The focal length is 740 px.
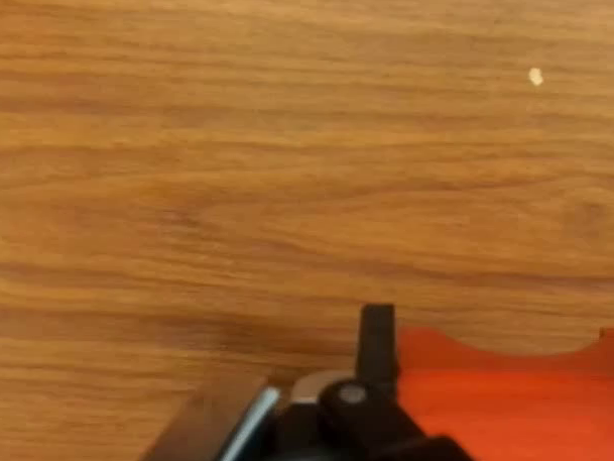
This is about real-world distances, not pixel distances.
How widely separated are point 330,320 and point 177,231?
0.059m

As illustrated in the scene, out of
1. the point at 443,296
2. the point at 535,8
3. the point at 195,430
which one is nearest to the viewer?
the point at 195,430

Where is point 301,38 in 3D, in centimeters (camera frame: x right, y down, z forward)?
(-0.1, -6.1, 24.2)

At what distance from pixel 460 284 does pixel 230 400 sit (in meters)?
0.150

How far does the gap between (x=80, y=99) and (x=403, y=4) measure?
10.8 centimetres

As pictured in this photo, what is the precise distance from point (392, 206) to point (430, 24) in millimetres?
60

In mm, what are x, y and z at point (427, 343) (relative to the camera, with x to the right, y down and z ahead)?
(28, 26, 170)

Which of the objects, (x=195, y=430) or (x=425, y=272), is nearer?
(x=195, y=430)

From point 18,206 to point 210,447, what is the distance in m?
0.178

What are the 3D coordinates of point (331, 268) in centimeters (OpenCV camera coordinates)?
(0.9, 1.3, 25.5)

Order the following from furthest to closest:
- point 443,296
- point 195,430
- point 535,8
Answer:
point 443,296, point 535,8, point 195,430

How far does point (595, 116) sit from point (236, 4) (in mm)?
121

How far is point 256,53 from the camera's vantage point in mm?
245

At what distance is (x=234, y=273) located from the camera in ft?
0.848

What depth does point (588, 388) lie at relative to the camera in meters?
0.149

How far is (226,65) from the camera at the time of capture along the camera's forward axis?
0.246 m

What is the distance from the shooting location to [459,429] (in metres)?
0.153

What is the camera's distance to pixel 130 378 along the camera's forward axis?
0.269 meters

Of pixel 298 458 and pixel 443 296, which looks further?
pixel 443 296

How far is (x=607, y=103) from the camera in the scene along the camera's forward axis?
23.5 cm

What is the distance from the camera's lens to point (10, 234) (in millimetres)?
263

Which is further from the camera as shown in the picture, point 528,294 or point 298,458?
point 528,294

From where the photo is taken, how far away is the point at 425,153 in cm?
24.4
